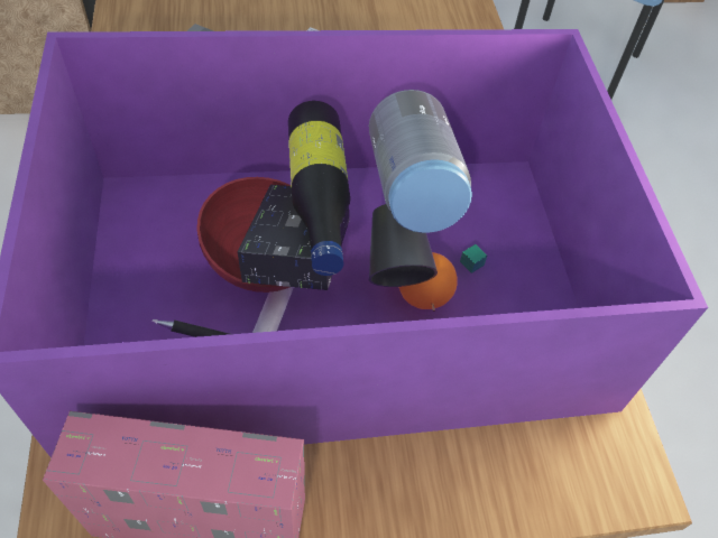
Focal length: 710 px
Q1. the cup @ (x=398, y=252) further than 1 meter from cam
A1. No.

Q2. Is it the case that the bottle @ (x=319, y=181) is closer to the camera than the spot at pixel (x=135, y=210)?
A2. Yes.

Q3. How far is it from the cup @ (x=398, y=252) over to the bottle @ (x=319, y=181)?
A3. The real-world distance between the cup @ (x=398, y=252) and the bottle @ (x=319, y=181) is approximately 0.113 meters.

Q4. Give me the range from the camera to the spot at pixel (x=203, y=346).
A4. The camera sees the spot at pixel (x=203, y=346) at a depth of 0.569 meters.

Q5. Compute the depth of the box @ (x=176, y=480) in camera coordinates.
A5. The estimated depth of the box @ (x=176, y=480) from the camera is 0.570 meters.

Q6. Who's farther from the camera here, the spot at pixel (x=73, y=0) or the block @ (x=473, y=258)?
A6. Of the spot at pixel (x=73, y=0) and the block @ (x=473, y=258), the one sitting further away is the spot at pixel (x=73, y=0).

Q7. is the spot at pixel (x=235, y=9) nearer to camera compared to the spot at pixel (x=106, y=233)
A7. No.

